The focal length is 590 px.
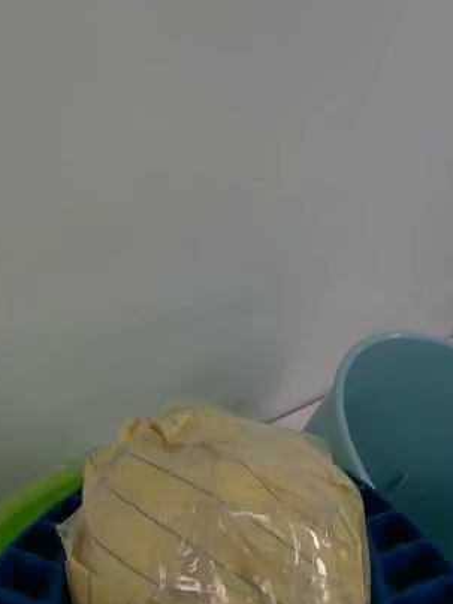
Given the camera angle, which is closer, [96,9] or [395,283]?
[96,9]

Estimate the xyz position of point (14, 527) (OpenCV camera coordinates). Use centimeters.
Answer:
(-6.3, 6.7, 17.0)

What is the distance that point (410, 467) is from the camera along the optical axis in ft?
1.252

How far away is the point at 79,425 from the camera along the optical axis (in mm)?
343

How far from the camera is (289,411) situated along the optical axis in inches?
22.90

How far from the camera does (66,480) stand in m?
0.183

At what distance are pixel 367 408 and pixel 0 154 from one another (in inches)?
9.92

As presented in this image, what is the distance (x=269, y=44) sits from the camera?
0.236 metres

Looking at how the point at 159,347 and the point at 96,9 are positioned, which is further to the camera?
the point at 159,347

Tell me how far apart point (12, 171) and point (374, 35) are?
6.89 inches

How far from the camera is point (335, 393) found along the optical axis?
0.855ft

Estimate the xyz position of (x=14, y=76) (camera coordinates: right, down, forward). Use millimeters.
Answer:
(-65, -68, 181)

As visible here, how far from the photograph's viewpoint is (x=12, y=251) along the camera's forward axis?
0.226 meters

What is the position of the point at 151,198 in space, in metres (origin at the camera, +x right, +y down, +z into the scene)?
(-0.032, -0.044, 0.253)

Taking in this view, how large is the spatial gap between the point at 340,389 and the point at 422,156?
193 millimetres

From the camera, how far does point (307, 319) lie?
0.444m

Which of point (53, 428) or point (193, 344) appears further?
point (193, 344)

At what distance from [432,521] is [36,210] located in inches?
12.48

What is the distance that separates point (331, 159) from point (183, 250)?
97 mm

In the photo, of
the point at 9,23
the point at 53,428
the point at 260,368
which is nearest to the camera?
the point at 9,23

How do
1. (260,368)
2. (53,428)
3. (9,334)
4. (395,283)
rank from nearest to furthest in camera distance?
(9,334) → (53,428) → (260,368) → (395,283)

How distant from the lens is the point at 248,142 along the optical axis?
26.8 centimetres

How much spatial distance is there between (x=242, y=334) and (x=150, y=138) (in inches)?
7.47
